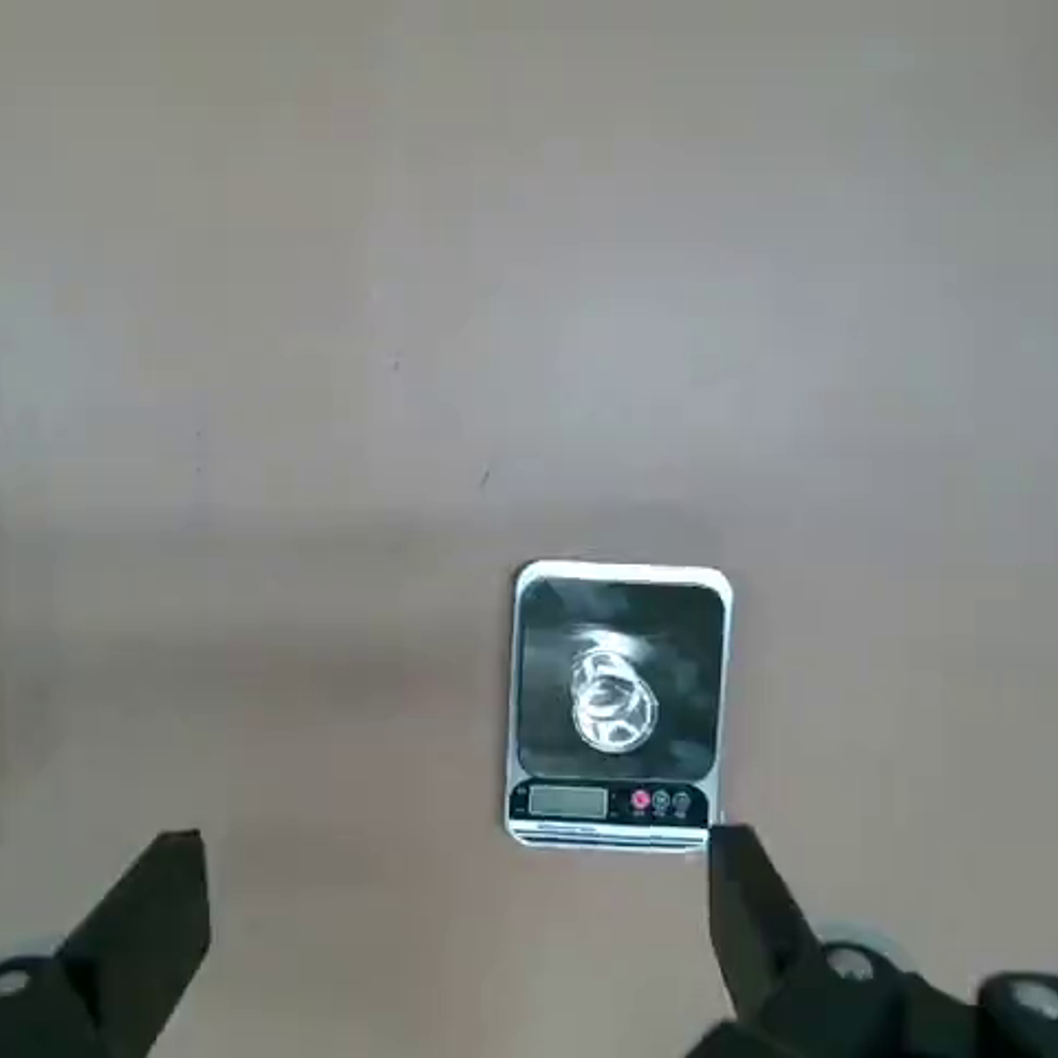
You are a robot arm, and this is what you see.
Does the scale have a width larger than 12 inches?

no

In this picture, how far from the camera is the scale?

about 22.7 inches

